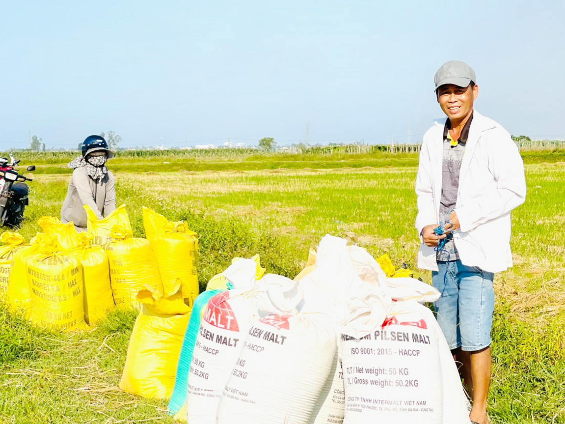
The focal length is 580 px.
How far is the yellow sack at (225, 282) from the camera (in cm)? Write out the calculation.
Opposite edges: (205, 289), (265, 269)
Actual size ≈ 37.5 cm
Size in the image = sqrt((265 - 205)^2 + (289 - 269)^2) = 63 px
Distance from the camera = focal length * actual size / size in the image = 580 * 37.5 / 63 = 345.2 cm
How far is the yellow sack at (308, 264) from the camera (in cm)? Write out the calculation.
Opposite edges: (313, 248), (295, 281)
Actual size ≈ 20.4 cm
Size in the image = sqrt((313 - 295)^2 + (281 - 248)^2) = 38 px
Distance from the camera = focal length * actual size / size in the image = 580 * 20.4 / 38 = 311.4 cm
